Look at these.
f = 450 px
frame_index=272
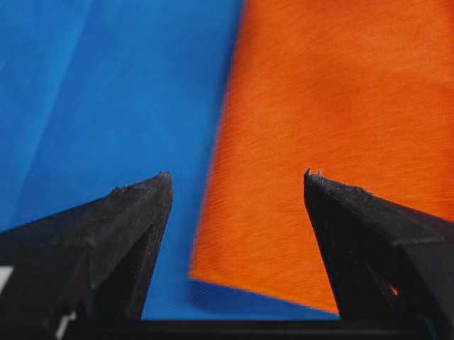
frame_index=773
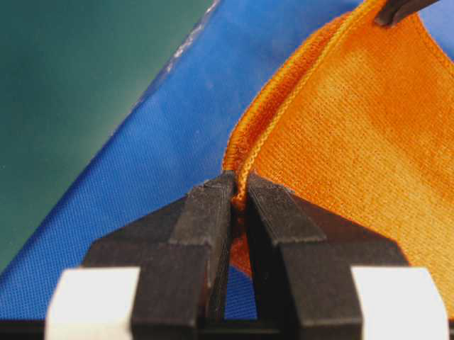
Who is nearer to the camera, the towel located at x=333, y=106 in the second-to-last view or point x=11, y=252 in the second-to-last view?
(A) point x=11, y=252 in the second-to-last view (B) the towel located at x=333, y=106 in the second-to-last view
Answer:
(A) point x=11, y=252 in the second-to-last view
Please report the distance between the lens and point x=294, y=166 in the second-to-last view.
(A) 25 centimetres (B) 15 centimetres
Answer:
(A) 25 centimetres
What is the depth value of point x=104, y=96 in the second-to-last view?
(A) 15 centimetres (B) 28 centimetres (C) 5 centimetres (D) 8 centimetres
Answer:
(B) 28 centimetres
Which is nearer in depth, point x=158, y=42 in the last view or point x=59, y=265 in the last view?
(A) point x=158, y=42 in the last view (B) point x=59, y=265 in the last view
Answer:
(B) point x=59, y=265 in the last view
